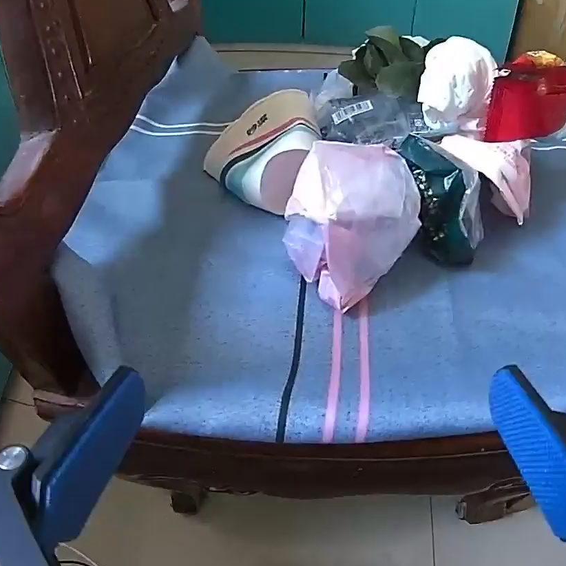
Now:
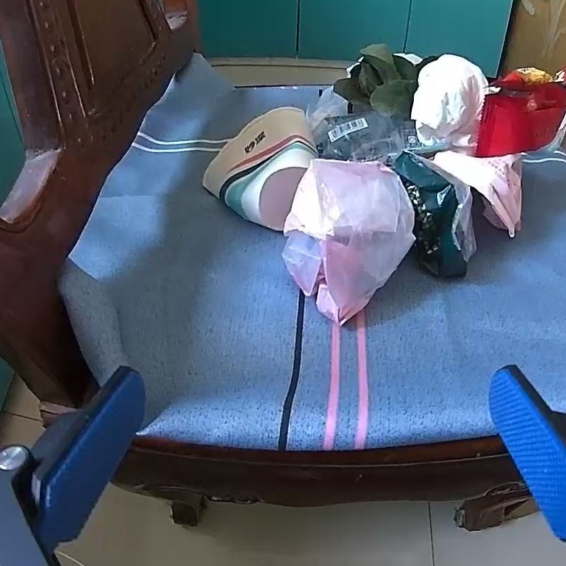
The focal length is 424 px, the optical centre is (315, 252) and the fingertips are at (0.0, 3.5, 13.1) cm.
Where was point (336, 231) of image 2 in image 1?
[339, 215]
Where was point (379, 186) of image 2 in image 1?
[383, 170]
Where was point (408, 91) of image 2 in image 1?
[415, 73]
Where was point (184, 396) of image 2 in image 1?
[178, 386]
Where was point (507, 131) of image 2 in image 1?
[517, 116]
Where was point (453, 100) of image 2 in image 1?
[461, 83]
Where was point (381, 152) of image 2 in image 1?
[386, 135]
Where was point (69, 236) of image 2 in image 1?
[63, 220]
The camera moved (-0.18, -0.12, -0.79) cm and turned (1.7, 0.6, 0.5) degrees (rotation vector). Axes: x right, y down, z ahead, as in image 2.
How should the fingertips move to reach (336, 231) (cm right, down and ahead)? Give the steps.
Match in image 1: (339, 215)
Lens distortion: small
With the camera's turn undone = (339, 215) rotated by (-1.7, -0.6, -0.5) degrees = (334, 227)
Parallax in y = 227 − 231 = -4 px, too small to triangulate
Depth by eye ≈ 21.5 cm
Right of the camera = (x − centre x) × depth / focal length = (336 − 315) × 21.5 / 424 = 1.1 cm
Down from the camera = (y − centre y) × depth / focal length = (231 − 252) × 21.5 / 424 = -1.1 cm
Offset = (right, down, depth) − fingertips = (1.1, -1.1, 21.5) − (0.0, 3.5, 13.1) = (1.1, -4.6, 8.4) cm
Would the fingertips close on that exact spot? no
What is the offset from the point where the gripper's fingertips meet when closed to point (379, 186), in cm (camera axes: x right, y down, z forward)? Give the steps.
Match in image 1: (383, 170)
Lens distortion: small
With the camera's turn undone = (383, 170) rotated by (-1.7, -0.6, -0.5) degrees = (377, 183)
Parallax in y = 183 − 186 = -3 px, too small to triangulate
Depth by eye ≈ 23.1 cm
Right of the camera = (x − centre x) × depth / focal length = (379 − 315) × 23.1 / 424 = 3.5 cm
Down from the camera = (y − centre y) × depth / focal length = (186 − 252) × 23.1 / 424 = -3.6 cm
Offset = (right, down, depth) − fingertips = (3.5, -3.6, 23.1) − (0.0, 3.5, 13.1) = (3.5, -7.1, 10.0) cm
Would the fingertips close on that exact spot? no
